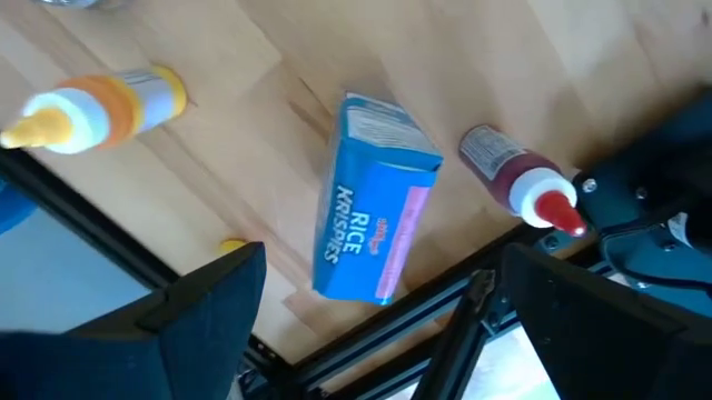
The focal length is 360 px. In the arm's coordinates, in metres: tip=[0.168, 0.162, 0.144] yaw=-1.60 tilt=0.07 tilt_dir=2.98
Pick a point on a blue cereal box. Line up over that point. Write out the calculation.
Blue cereal box: at (386, 159)
Where the gripper would land: (383, 212)
Error right in the picture ~ 0.001 m
Error up in the picture ~ 0.020 m
Picture right, in the arm's axes = (cos(yaw), sin(yaw)) = (cos(-1.60), sin(-1.60)) = (-0.029, -1.000)
Picture up, in the arm's axes = (-sin(yaw), cos(yaw)) = (1.000, -0.029)
Move = error right * picture right + error up * picture up = 0.001 * (-0.029, -1.000) + 0.020 * (1.000, -0.029) = (0.020, -0.002) m
Goal = tip + move = (0.168, 0.162) + (0.020, -0.002) = (0.188, 0.160) m
Length of the move = sqrt(0.020**2 + (-0.002)**2) = 0.02010 m
Lined up before moving (within 0.02 m)? 0.02010 >= 0.02, so no
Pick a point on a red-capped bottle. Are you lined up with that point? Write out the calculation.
Red-capped bottle: at (523, 179)
Where the gripper would land: (383, 212)
Error right in the picture ~ 0.074 m
Error up in the picture ~ -0.004 m
Picture right, in the arm's axes = (cos(yaw), sin(yaw)) = (cos(-1.60), sin(-1.60)) = (-0.029, -1.000)
Picture up, in the arm's axes = (-sin(yaw), cos(yaw)) = (1.000, -0.029)
Move = error right * picture right + error up * picture up = 0.074 * (-0.029, -1.000) + (-0.004) * (1.000, -0.029) = (-0.006, -0.074) m
Goal = tip + move = (0.168, 0.162) + (-0.006, -0.074) = (0.162, 0.088) m
Length of the move = sqrt((-0.006)**2 + (-0.074)**2) = 0.074 m
Lined up (within 0.02 m)? 0.074 >= 0.02, so no
